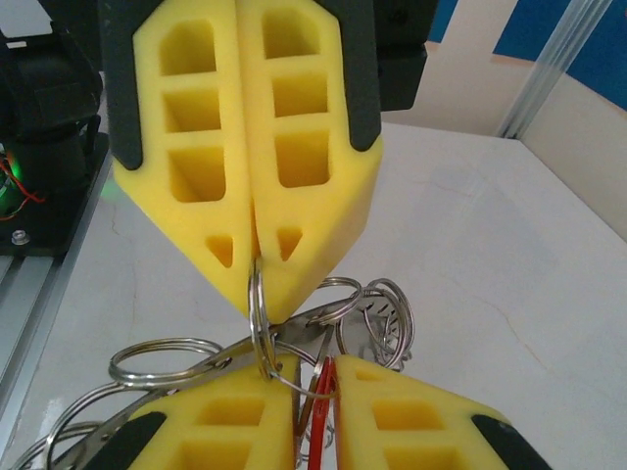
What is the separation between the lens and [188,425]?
0.060m

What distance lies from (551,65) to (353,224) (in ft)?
2.718

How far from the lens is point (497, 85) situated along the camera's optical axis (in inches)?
29.16

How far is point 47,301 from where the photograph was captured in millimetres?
301

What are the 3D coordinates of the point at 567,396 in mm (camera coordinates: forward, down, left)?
(339, 144, -228)

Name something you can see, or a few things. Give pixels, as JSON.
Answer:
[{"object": "small silver key", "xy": [316, 369]}]

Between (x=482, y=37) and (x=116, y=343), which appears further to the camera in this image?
(x=482, y=37)

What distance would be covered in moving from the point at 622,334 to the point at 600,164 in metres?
0.354

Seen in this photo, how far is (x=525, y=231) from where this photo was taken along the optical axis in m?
0.523

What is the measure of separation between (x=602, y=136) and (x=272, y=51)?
29.95 inches

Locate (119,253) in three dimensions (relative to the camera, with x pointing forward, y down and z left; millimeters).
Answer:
(346, 16, 174)

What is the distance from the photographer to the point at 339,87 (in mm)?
71

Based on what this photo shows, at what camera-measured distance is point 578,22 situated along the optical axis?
661 millimetres

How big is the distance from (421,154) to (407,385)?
0.596 metres

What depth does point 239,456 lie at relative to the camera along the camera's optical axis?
0.186 ft

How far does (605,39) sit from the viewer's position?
25.39 inches

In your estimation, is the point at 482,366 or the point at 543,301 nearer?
the point at 482,366

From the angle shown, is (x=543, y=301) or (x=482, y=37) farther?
(x=482, y=37)
